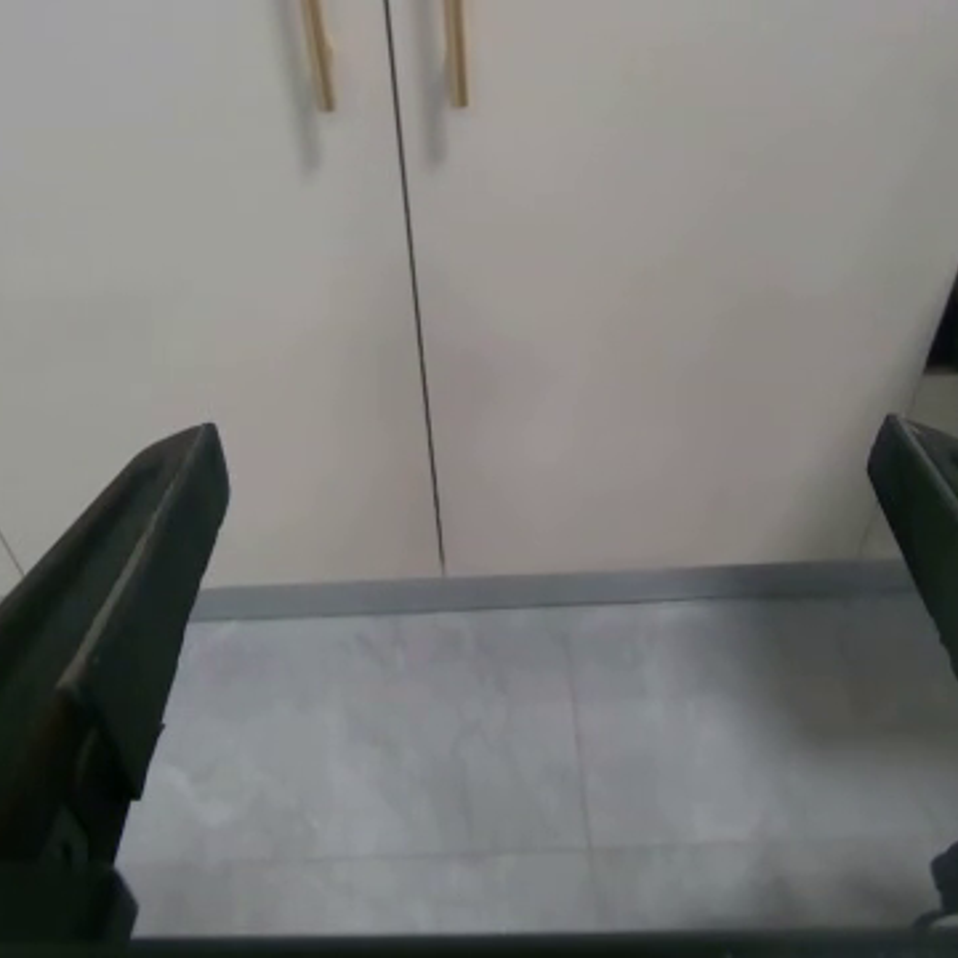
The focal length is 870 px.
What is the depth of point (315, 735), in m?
0.840
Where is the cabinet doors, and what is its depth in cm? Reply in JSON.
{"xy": [437, 267], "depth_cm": 61.2}
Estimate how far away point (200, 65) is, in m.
0.510
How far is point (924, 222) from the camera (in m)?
0.611
